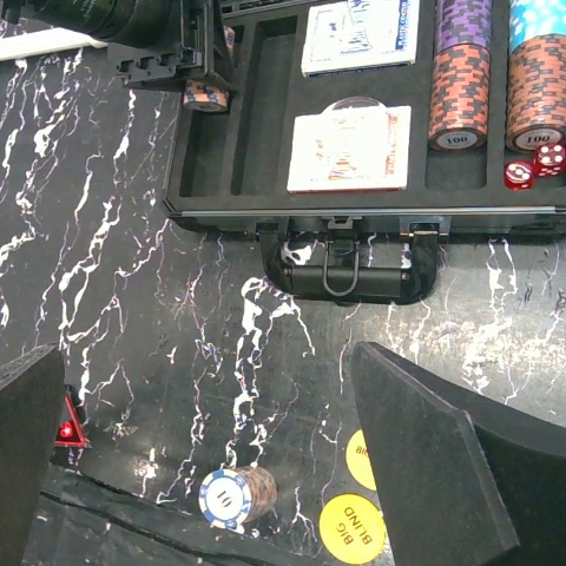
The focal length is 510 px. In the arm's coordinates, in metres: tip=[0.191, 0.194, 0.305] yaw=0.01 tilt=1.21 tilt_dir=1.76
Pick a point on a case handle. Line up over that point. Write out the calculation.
Case handle: pixel (375, 283)
Where the gripper would land: (367, 408)
Offset right in the picture ≈ 0.019 m
Offset up in the picture ≈ 0.095 m
Picture right, in the arm's axes = (cos(yaw), sin(yaw)) = (cos(0.01), sin(0.01)) = (1.000, 0.010)
Picture up, in the arm's axes = (-sin(yaw), cos(yaw)) = (-0.010, 1.000)
Move = offset right · picture right + offset up · picture up = 0.019 · (1.000, 0.010) + 0.095 · (-0.010, 1.000) = (0.018, 0.095) m
New position = tip + move = (0.191, 0.194) + (0.018, 0.095) = (0.209, 0.289) m
Length of the move = √(0.018² + 0.095²) = 0.097 m
Already lined up (within 0.02 m)? 0.097 ≥ 0.02, so no
